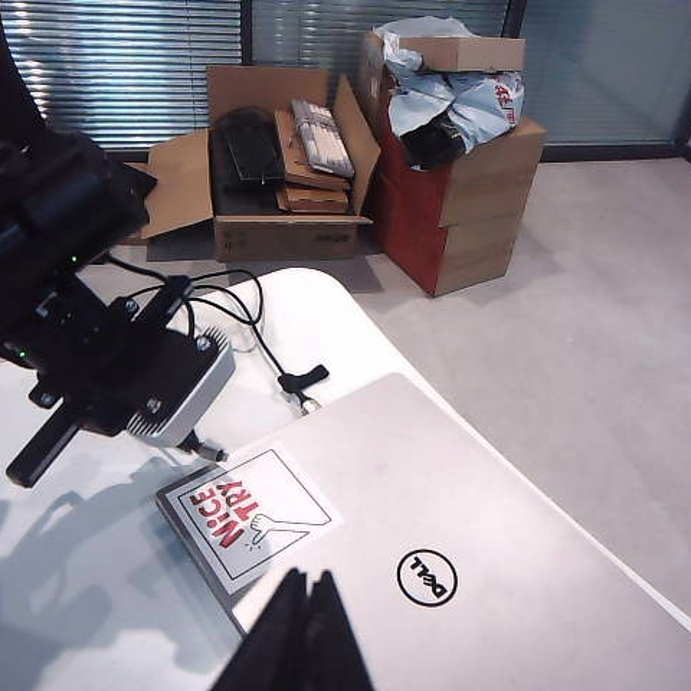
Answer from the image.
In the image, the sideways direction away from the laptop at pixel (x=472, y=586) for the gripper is left.
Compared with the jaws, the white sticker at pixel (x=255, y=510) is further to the left in the image.
